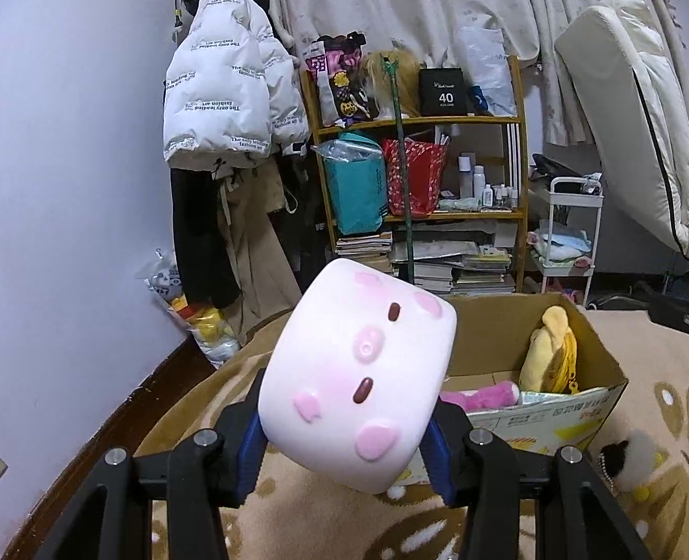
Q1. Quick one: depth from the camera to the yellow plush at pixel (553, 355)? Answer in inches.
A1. I'd estimate 9.6 in.

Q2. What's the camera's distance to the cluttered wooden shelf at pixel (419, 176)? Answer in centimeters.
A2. I'd say 95.1 cm.

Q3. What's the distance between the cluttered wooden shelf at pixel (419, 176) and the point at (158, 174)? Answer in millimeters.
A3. Around 931 mm.

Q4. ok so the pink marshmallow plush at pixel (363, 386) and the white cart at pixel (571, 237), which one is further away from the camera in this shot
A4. The white cart is the farther one.

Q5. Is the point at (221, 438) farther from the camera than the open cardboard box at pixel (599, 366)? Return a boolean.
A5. false

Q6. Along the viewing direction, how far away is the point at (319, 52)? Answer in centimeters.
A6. Estimated at 79.3 cm.

